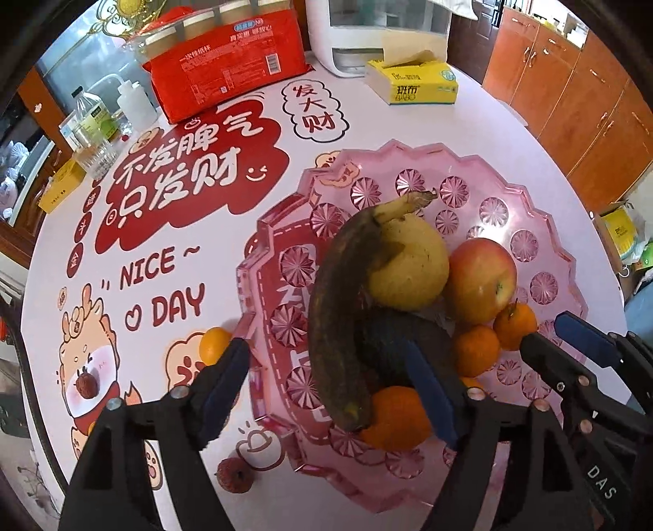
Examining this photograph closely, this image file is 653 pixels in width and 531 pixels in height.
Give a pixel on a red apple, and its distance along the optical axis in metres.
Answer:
[478, 278], 0.150 metres

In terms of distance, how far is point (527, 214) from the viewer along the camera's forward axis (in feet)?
0.552

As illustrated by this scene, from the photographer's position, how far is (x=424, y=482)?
10.6 cm

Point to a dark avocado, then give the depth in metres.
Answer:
(391, 332), 0.151 metres

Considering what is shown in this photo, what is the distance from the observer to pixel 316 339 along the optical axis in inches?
5.77

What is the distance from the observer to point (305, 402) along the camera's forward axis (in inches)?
5.42

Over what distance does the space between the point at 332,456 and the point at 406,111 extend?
427mm

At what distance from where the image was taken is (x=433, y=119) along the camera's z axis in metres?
0.305

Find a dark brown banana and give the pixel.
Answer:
(339,311)

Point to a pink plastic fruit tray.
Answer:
(527, 245)

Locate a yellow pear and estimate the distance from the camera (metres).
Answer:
(412, 262), 0.149 metres

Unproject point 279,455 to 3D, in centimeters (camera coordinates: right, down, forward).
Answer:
(-3.8, 14.8, 16.8)

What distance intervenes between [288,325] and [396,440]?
99mm

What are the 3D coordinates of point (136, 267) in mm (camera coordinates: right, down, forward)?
(-227, -12, 241)

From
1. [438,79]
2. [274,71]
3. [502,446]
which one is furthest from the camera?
[274,71]

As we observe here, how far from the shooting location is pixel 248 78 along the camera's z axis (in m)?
0.331

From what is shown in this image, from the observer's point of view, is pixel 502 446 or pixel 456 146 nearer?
pixel 502 446

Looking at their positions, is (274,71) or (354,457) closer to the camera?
(354,457)

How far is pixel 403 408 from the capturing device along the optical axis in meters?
0.118

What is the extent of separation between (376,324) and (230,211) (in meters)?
0.198

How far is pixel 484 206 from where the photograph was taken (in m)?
0.192

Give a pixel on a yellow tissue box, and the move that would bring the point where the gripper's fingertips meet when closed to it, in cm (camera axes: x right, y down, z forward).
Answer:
(416, 82), offset (14.0, -33.1, 14.7)

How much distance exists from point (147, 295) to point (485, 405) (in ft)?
0.980
